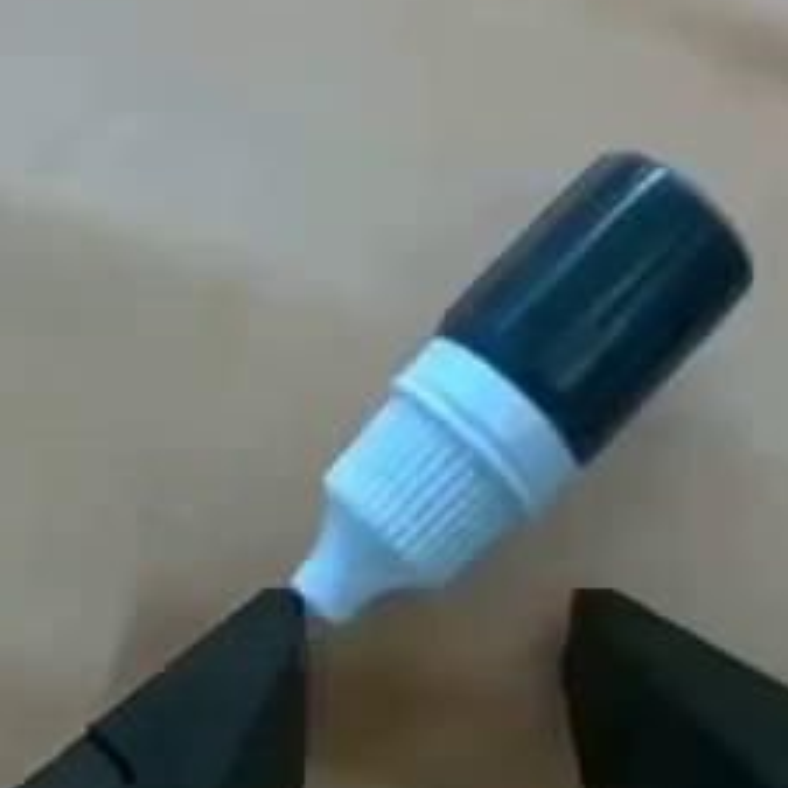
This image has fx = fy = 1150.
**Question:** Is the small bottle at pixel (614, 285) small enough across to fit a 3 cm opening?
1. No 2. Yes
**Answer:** 2

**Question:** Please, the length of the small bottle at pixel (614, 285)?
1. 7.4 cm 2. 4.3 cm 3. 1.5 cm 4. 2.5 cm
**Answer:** 2

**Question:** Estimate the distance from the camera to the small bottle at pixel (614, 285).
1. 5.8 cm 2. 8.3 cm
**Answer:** 2

